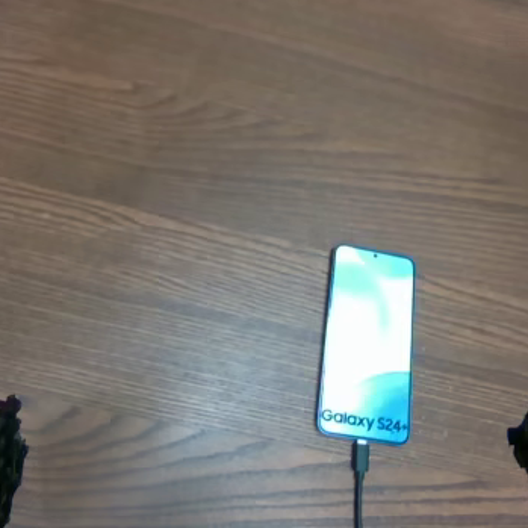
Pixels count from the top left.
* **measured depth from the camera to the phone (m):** 0.407
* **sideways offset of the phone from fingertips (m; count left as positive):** -0.092
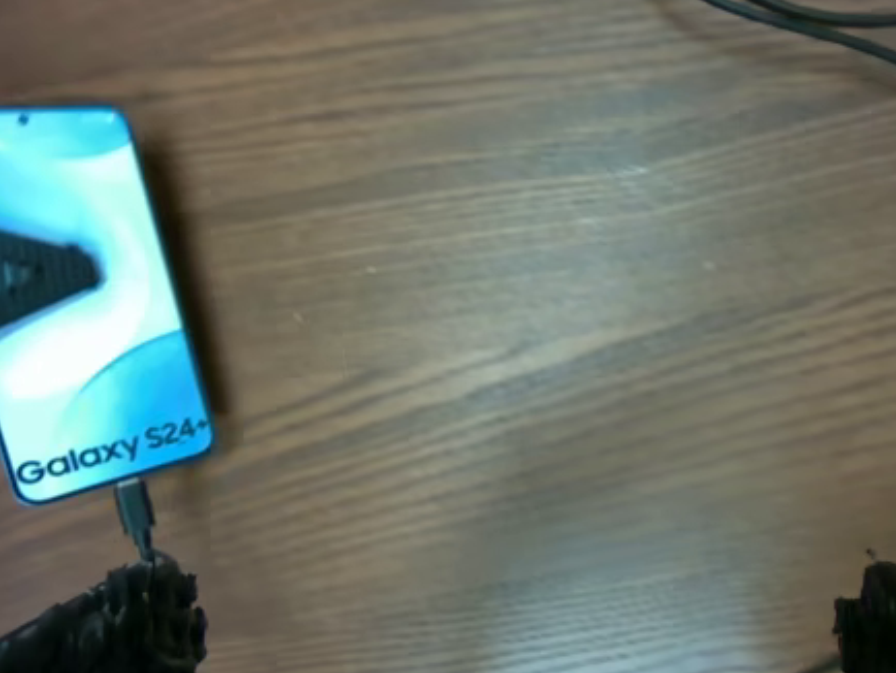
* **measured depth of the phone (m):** 0.273
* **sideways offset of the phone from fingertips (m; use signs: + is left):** 0.209
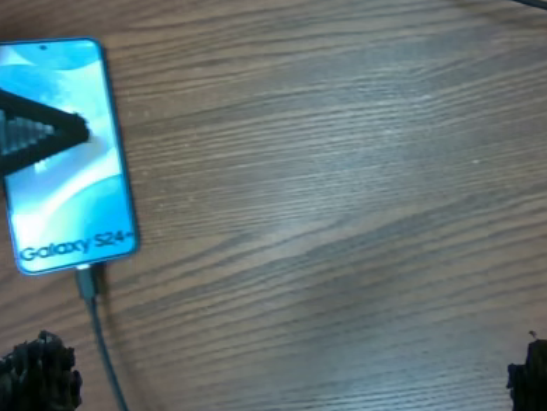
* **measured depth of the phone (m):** 0.314
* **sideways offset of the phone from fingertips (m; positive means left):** 0.163
